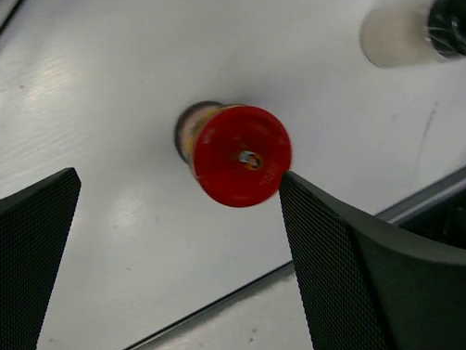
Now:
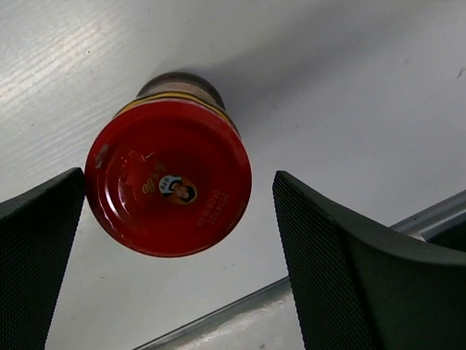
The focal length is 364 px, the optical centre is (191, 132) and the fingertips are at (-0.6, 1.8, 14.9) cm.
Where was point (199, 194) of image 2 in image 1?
[263, 163]
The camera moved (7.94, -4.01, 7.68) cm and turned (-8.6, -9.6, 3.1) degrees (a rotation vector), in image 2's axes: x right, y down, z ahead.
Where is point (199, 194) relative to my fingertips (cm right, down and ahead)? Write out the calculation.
Same point in image 1: (263, 163)
Lens distortion: small
Corrected for the turn = (263, 163) rotated by (8.6, 9.6, -3.1) degrees = (329, 102)
Shift in x = 329 - 199 = 130 px
Pixels from centre = 329 - 191 = 138 px
Depth = (focal length × move right - pixels from centre × move ahead) / shift = (364 × 7.94 - 138 × 7.68) / 130 = (2890.16 - 1059.84) / 130 = 1830.32 / 130 = 14.1 cm
Right of the camera = (x - centre x) × depth / focal length = (199 - 191) × 14.1 / 364 = 0.3 cm
Down from the camera = (y - centre y) × depth / focal length = (194 - 132) × 14.1 / 364 = 2.4 cm
From the fingertips = (right, down, depth) - fingertips = (0.3, 2.4, 14.1) - (-0.6, 1.8, 14.9) = (0.9, 0.6, -0.8) cm
Between the fingers? yes
